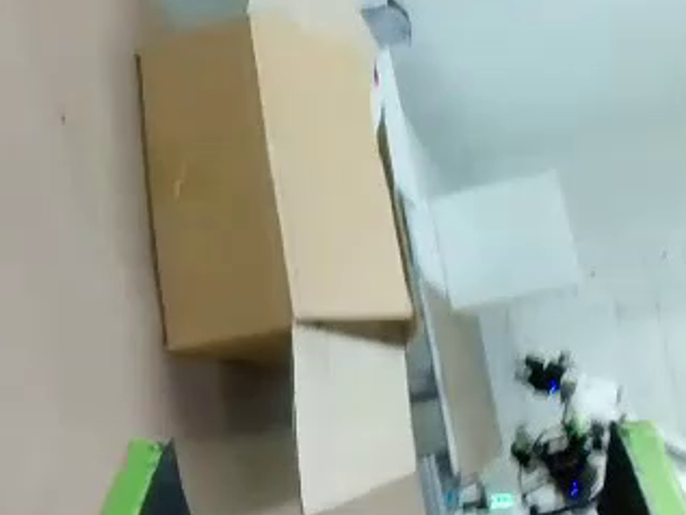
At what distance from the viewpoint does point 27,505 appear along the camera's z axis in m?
0.368

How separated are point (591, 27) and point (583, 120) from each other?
29.33 inches

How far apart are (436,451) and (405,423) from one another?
1408 mm

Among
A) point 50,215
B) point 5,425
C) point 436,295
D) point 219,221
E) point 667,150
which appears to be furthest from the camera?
point 667,150

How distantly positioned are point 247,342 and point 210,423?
80 mm

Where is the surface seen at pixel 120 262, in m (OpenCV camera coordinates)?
(-0.149, 0.005, 0.511)

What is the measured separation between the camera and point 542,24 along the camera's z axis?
2469 mm

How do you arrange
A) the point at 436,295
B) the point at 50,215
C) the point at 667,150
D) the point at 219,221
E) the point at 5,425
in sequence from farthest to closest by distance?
the point at 667,150 → the point at 436,295 → the point at 219,221 → the point at 50,215 → the point at 5,425

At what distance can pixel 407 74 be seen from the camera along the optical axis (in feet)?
8.804

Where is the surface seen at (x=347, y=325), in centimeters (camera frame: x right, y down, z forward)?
(0.4, 5.7, 64.8)

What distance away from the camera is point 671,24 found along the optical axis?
252.6 centimetres

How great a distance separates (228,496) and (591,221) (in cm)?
303.2

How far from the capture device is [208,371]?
1.987 feet

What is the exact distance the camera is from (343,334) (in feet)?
2.082

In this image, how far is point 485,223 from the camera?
2550mm

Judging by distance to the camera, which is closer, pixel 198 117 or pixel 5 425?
pixel 5 425

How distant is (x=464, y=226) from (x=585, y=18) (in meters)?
0.811

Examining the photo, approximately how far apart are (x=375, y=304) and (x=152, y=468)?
0.466 meters

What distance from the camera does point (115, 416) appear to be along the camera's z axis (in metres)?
0.466

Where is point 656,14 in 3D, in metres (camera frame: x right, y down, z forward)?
(1.083, -0.823, 2.462)

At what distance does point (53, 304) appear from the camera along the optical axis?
0.432 meters

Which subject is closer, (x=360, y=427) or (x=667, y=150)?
(x=360, y=427)
